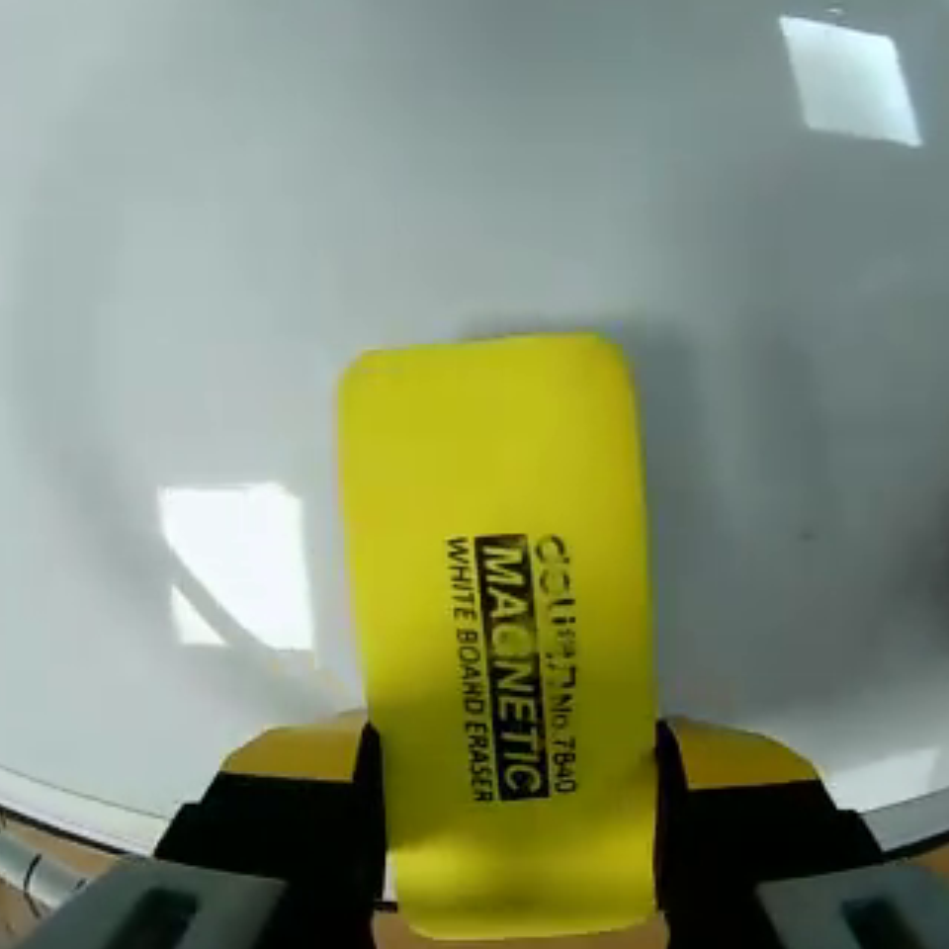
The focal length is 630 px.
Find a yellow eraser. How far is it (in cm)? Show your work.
Pixel: (487, 452)
Endpoints: (361, 648), (648, 628)
Apparent size = √((648 − 361)² + (648 − 628)²) = 288 px
Real size ≈ 4.5 cm
Distance = focal length × real size / apparent size = 630 × 4.5 / 288 = 9.8 cm
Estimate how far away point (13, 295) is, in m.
0.130
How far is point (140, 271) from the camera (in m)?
0.130
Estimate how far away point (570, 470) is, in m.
0.096
